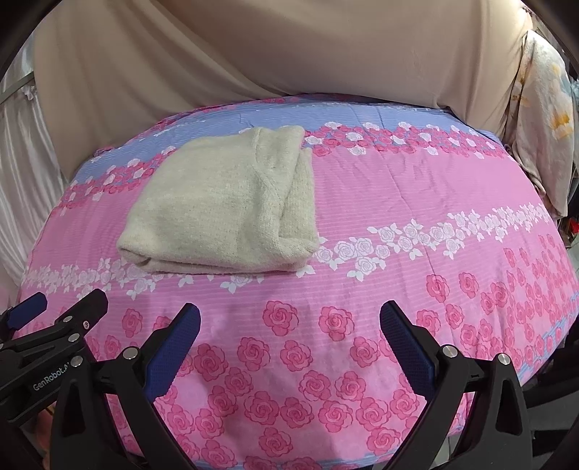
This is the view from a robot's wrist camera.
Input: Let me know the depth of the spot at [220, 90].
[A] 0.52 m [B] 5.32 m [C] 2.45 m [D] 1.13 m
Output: A
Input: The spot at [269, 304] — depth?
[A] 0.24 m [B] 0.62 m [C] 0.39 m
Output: A
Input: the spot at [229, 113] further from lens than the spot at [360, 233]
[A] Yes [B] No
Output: A
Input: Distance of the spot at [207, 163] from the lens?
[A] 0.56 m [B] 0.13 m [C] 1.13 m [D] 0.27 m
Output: D
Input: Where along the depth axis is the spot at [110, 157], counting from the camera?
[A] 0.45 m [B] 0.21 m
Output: A
